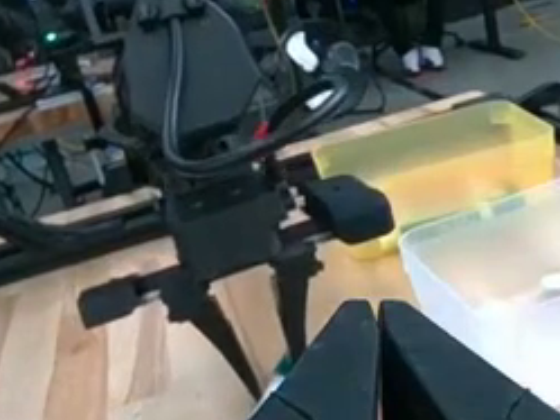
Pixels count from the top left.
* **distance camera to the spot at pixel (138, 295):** 420mm
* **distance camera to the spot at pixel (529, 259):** 474mm
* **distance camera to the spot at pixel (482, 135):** 672mm
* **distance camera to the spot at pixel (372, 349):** 87mm
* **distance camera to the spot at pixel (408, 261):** 443mm
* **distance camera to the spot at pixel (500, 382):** 76mm
